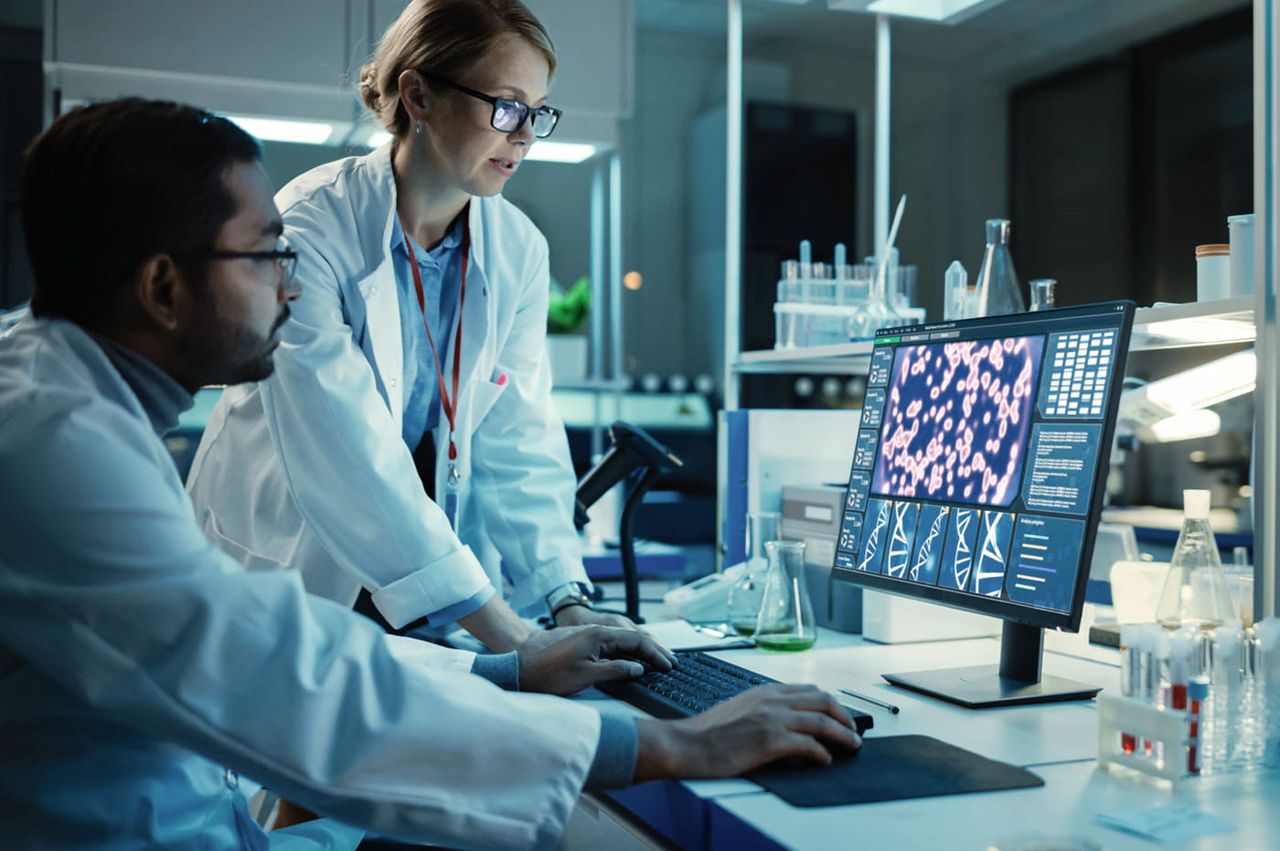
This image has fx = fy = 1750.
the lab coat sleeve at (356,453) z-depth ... 2.1m
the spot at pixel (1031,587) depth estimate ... 1.8m
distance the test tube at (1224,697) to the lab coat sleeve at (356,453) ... 1.0m
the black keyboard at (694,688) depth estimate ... 1.8m
